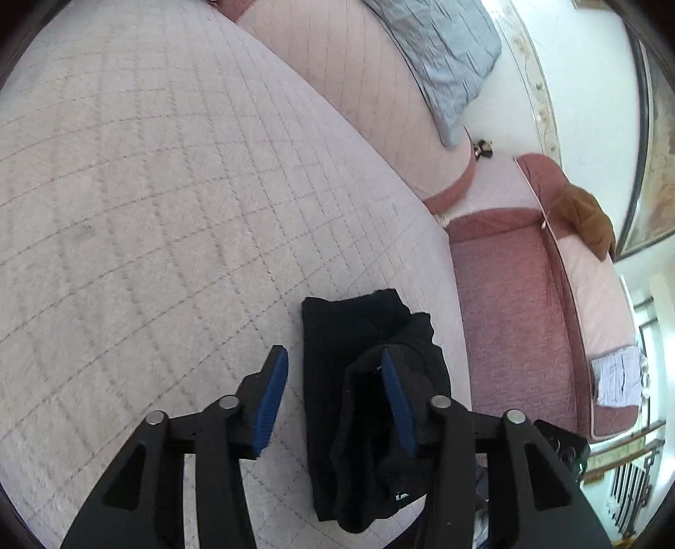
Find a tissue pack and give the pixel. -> The camera can't see the tissue pack from here.
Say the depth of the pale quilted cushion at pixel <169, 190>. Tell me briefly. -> Roughly 13.8 centimeters.
